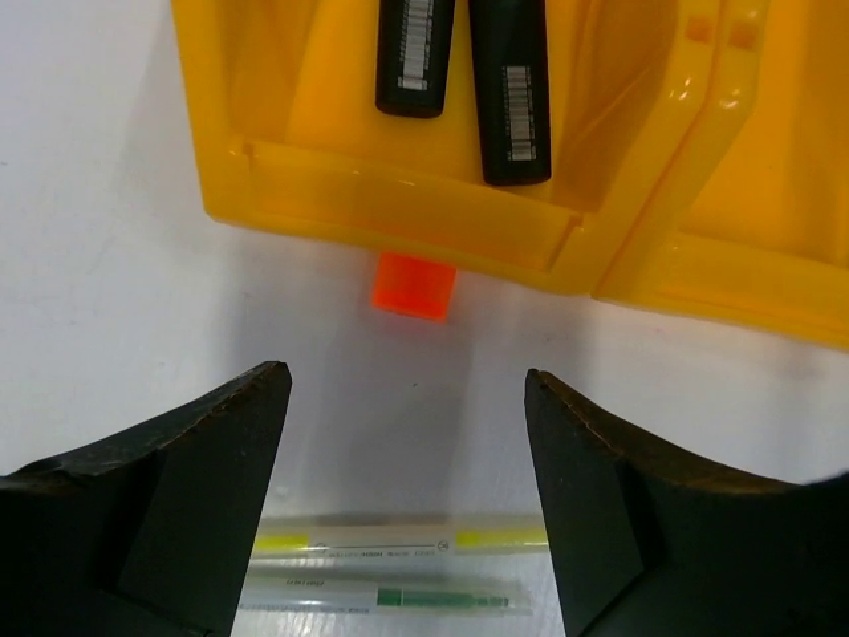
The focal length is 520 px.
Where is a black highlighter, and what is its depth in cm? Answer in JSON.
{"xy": [508, 27], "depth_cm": 17.9}
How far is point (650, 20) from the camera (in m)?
0.13
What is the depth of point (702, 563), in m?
0.06
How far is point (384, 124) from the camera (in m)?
0.19
